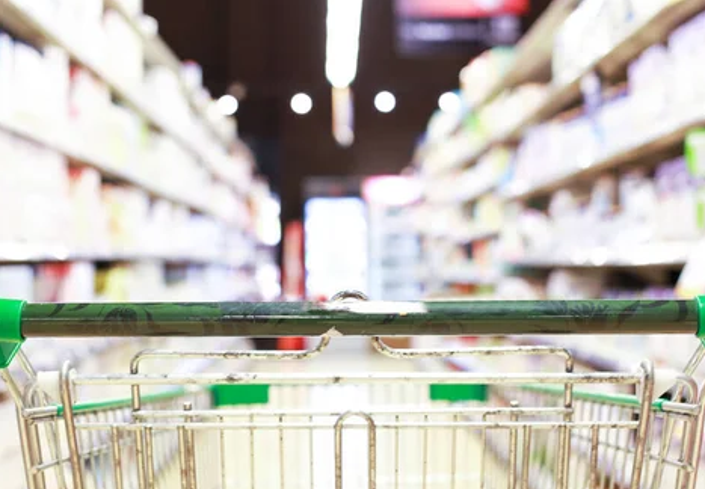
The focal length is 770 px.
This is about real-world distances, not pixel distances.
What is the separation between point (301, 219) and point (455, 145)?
513 centimetres

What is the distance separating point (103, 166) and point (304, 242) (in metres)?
8.80

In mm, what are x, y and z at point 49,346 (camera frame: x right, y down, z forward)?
(-1191, 400, 3033)

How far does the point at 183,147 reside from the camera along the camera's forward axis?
256 inches

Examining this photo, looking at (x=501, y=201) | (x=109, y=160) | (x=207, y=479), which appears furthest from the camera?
(x=501, y=201)

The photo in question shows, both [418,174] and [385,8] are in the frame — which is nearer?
[385,8]

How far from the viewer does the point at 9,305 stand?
1.03 metres

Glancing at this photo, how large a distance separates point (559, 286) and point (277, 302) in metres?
3.52

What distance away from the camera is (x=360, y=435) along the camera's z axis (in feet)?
14.3

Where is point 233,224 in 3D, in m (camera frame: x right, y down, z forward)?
(-1.46, -0.25, 9.46)

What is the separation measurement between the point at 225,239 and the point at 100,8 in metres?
5.21

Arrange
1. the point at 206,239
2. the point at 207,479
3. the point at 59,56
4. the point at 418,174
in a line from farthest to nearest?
the point at 418,174
the point at 206,239
the point at 59,56
the point at 207,479

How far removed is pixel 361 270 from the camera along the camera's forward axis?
13354 mm

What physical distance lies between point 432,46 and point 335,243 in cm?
699

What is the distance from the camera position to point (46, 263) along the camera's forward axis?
3.23 meters

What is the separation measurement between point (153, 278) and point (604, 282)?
2836 mm

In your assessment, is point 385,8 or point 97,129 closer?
point 97,129

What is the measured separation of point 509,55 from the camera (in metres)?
5.68

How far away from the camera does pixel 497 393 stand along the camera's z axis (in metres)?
2.76

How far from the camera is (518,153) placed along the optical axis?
5335 mm

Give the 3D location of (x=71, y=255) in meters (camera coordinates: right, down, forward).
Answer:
(-1.19, 0.05, 3.26)

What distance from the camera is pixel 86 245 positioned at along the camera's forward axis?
3628 mm

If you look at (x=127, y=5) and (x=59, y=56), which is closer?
(x=59, y=56)
